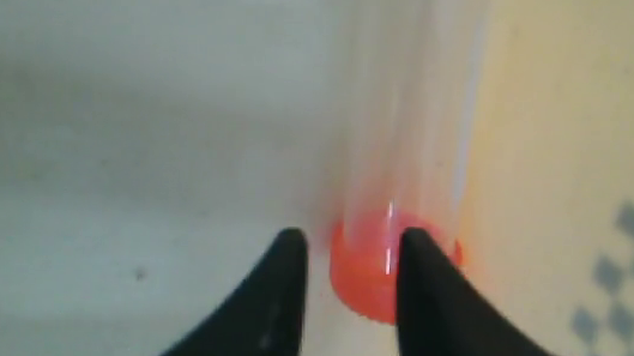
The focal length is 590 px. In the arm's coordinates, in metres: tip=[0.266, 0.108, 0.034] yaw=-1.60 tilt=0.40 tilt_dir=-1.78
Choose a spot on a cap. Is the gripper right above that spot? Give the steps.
Cap: at (363, 282)
Where the gripper would land: (300, 184)
Offset right in the picture ~ 0.011 m
Offset up in the picture ~ -0.021 m
Picture right, in the arm's axes = (cos(yaw), sin(yaw)) = (cos(-1.60), sin(-1.60)) = (-0.029, -1.000)
Picture up, in the arm's axes = (-sin(yaw), cos(yaw)) = (1.000, -0.029)
Move = offset right * picture right + offset up * picture up = 0.011 * (-0.029, -1.000) + (-0.021) * (1.000, -0.029) = (-0.021, -0.010) m
Goal = tip + move = (0.266, 0.108) + (-0.021, -0.010) = (0.245, 0.098) m
Distance to move = sqrt((-0.021)**2 + (-0.010)**2) = 0.023 m
Lined up (within 0.02 m)? 0.023 >= 0.02, so no
